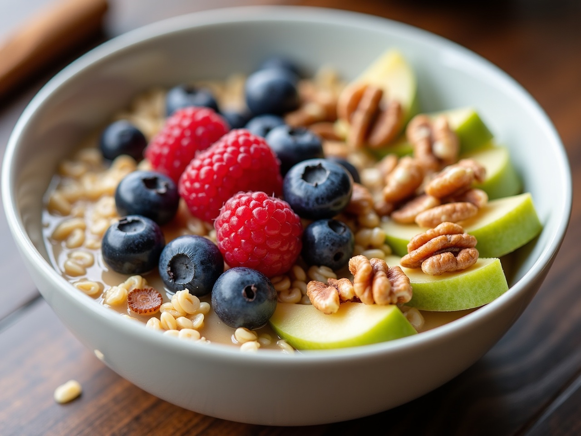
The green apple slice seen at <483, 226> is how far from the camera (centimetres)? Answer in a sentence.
The distance from the camera to the green apple slice seen at <483, 226> is 21.1 centimeters.

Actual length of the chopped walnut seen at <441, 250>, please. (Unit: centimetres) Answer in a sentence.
Tip to tip, the chopped walnut seen at <441, 250> measures about 1.7 centimeters.

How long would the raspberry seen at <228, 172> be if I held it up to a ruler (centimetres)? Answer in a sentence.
The span of the raspberry seen at <228, 172> along its longest direction is 2.4 centimeters.

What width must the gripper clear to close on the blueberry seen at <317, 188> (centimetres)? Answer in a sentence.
The breadth of the blueberry seen at <317, 188> is about 1.6 centimeters.

